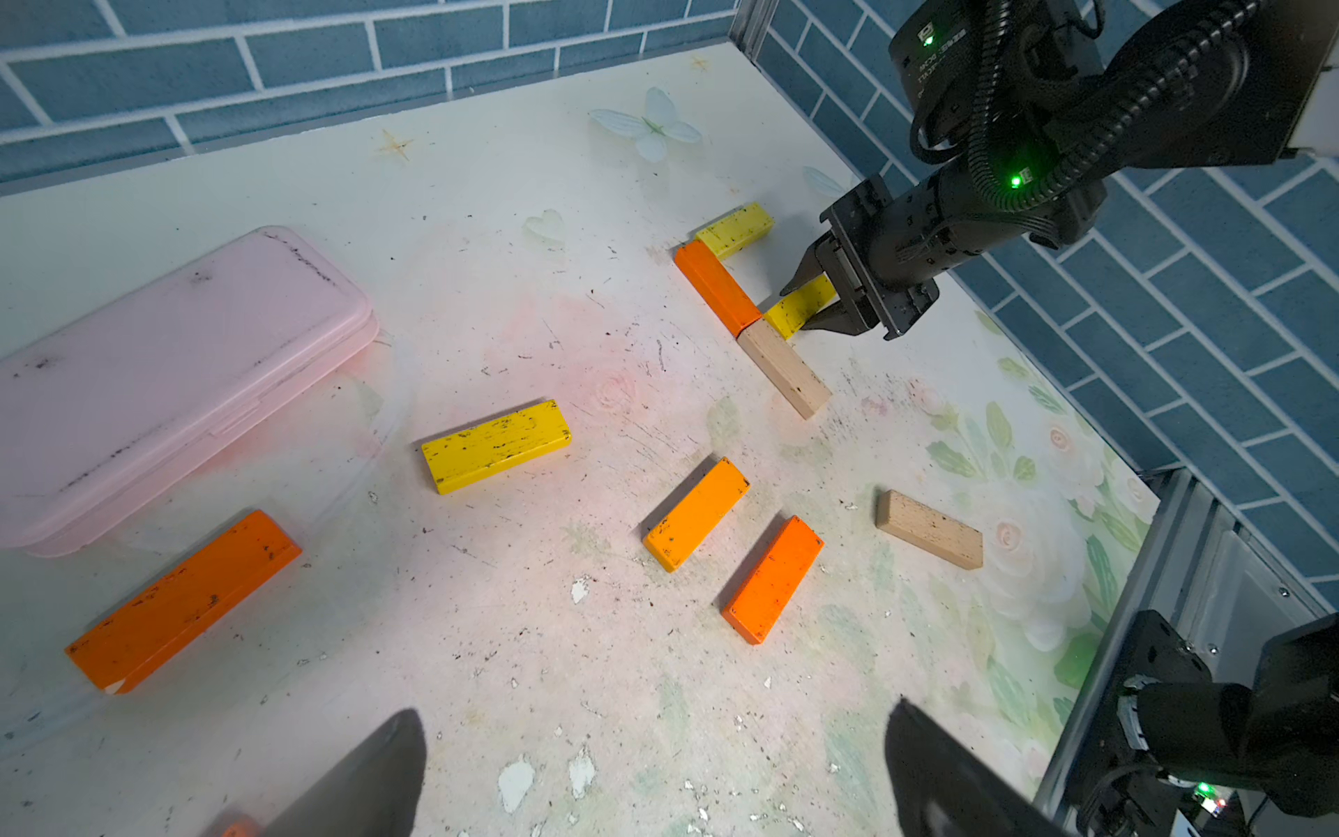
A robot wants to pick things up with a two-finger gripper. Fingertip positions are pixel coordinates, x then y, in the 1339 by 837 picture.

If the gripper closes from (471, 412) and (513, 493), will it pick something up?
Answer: Yes

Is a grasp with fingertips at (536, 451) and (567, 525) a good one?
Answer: No

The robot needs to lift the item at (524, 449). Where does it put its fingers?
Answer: [[485, 413], [515, 485]]

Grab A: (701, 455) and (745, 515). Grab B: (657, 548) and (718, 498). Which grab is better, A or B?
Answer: A

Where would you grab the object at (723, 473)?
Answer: [[672, 488], [719, 541]]

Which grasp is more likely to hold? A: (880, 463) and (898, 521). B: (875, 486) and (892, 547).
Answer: B

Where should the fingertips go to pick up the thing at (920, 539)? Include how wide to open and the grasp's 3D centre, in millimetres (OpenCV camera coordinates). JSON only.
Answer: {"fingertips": [[918, 495], [925, 570]], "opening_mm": 60, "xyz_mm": [218, 66, 383]}

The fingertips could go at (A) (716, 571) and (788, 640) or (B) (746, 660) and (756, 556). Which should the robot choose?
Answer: A

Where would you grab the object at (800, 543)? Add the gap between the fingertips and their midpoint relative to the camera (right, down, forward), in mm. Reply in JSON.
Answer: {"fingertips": [[743, 550], [798, 605]], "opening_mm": 52, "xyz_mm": [81, 87, 331]}

